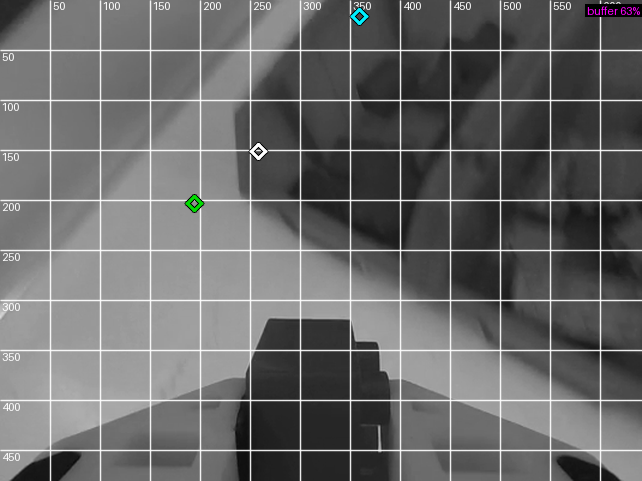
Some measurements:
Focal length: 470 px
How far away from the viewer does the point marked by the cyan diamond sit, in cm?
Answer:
35.2 cm
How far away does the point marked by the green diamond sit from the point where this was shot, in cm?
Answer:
43.4 cm
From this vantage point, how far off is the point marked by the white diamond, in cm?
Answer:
33.0 cm
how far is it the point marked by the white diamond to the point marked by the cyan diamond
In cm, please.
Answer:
13.0 cm
